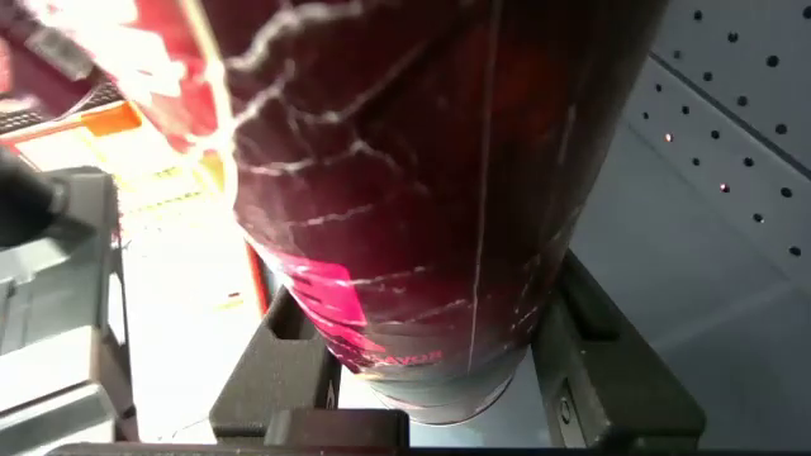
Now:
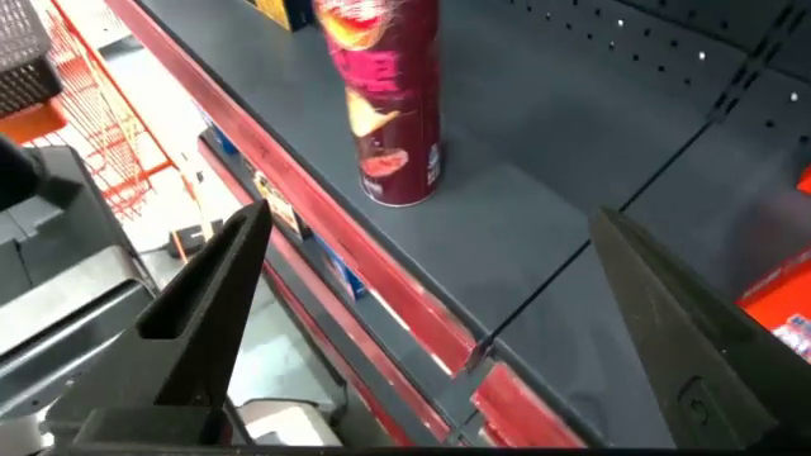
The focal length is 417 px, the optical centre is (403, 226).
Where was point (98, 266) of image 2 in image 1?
[65, 348]
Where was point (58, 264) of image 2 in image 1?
[34, 328]
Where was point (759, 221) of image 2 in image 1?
out of view
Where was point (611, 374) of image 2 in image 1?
out of view
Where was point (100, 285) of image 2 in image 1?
[56, 376]
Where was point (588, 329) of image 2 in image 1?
out of view
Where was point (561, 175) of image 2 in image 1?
out of view
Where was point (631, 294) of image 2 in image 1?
on the gripper
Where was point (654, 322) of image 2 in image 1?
on the gripper
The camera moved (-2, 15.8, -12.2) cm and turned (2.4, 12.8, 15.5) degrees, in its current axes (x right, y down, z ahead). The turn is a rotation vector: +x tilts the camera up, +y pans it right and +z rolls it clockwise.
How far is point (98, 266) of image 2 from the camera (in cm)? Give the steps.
Same point in image 1: (65, 348)
Lens distortion: small
Without the rotation = (65, 348) rotated by (-2.4, -12.8, -15.5) degrees = (-70, 524)
Shift in y = 524 - 266 = 258 px
Pixels from centre = 524 - 226 = 298 px
Depth = (focal length * move down - pixels from centre * move ahead) / shift = (417 * 15.8 - 298 * (-12.2)) / 258 = (6588.6 - (-3635.6)) / 258 = 10224.2 / 258 = 39.6 cm
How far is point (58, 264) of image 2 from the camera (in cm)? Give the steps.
Same point in image 1: (34, 328)
Lens distortion: small
Without the rotation = (34, 328) rotated by (-2.4, -12.8, -15.5) degrees = (-125, 516)
Shift in y = 516 - 264 = 252 px
Pixels from centre = 516 - 226 = 290 px
Depth = (focal length * move down - pixels from centre * move ahead) / shift = (417 * 15.8 - 290 * (-12.2)) / 252 = (6588.6 - (-3538)) / 252 = 10126.6 / 252 = 40.2 cm
